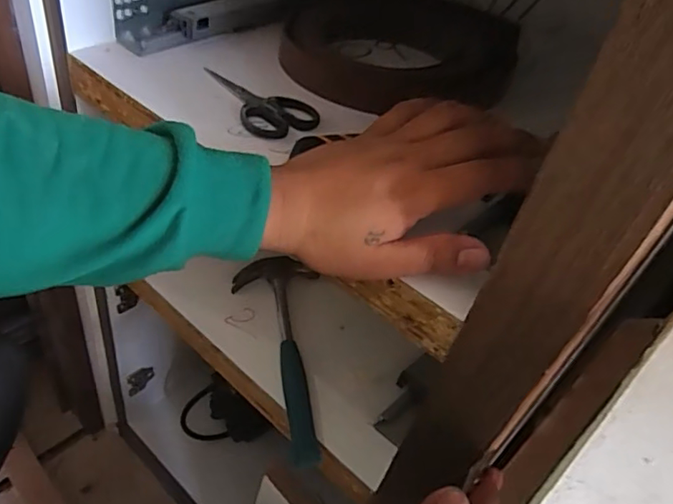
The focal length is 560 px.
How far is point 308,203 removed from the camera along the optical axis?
0.33 metres

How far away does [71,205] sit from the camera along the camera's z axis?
29.7 cm

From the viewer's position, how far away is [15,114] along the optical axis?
0.29 meters

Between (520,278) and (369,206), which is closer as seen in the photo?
(520,278)

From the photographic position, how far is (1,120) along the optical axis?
11.16 inches

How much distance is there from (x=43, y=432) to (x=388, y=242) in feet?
2.84

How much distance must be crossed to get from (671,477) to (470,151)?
193 millimetres

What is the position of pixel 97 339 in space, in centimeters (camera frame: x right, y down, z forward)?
(-36.1, 13.1, 78.9)

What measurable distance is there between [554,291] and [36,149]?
0.905ft

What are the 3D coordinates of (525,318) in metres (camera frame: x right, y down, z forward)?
(0.093, 0.035, 0.302)

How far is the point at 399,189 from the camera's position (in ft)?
1.08

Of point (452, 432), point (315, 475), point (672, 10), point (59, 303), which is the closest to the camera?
point (672, 10)

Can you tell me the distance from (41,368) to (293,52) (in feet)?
2.26

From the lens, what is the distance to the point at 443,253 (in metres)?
0.33

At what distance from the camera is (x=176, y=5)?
1.834 ft

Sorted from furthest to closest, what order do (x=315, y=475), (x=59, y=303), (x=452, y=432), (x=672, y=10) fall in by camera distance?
1. (x=315, y=475)
2. (x=59, y=303)
3. (x=452, y=432)
4. (x=672, y=10)

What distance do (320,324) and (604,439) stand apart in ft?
1.32

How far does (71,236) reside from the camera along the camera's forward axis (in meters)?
0.30

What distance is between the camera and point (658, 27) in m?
0.22

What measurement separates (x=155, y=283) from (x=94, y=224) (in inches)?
11.51

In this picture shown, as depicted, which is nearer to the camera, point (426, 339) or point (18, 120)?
point (18, 120)

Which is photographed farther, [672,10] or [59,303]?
[59,303]

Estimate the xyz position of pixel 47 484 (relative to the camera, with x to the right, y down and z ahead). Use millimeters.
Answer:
(-485, 390, 852)
